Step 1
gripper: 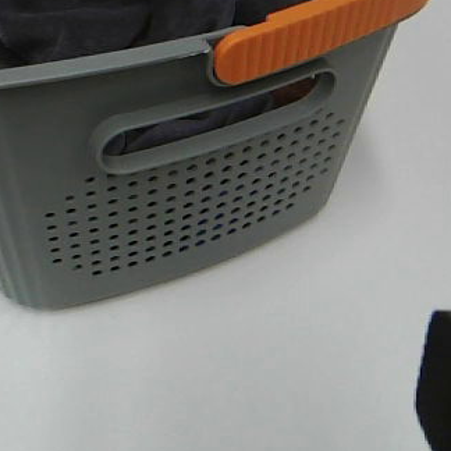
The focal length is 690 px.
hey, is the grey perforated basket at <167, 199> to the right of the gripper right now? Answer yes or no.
Yes
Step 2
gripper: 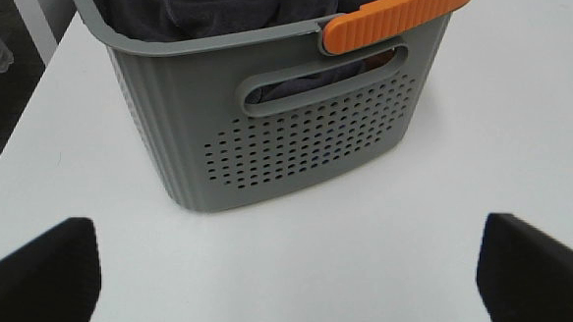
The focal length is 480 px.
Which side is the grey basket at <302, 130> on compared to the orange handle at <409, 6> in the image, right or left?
Left
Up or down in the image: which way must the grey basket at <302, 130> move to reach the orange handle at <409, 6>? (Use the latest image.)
Up
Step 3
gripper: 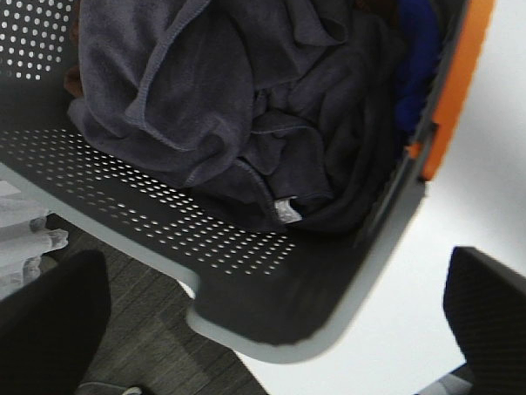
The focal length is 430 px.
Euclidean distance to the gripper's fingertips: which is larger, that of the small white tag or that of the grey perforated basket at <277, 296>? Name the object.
The small white tag
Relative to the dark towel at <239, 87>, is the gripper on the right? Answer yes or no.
Yes
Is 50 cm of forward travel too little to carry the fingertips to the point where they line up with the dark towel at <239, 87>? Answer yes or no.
No
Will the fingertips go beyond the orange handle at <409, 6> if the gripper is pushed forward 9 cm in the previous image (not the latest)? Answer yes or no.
No
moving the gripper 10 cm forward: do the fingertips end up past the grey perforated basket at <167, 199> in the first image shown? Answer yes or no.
No
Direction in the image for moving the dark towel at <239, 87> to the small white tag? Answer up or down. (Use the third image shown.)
Down
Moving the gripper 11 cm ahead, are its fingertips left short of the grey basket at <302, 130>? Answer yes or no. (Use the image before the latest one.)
Yes
